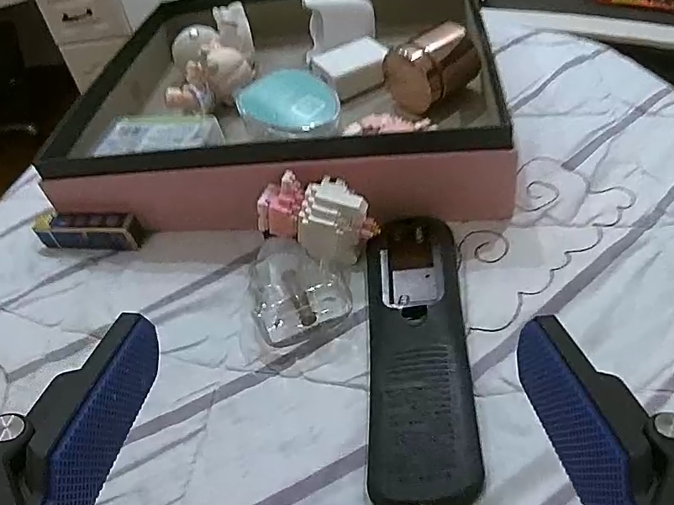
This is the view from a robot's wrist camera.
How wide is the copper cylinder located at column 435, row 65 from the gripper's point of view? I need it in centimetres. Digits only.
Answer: 4.2
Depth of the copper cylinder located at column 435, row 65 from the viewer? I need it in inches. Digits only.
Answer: 12.4
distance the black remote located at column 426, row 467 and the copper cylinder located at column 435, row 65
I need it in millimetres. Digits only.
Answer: 232
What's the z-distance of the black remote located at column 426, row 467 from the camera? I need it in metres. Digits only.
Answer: 0.170
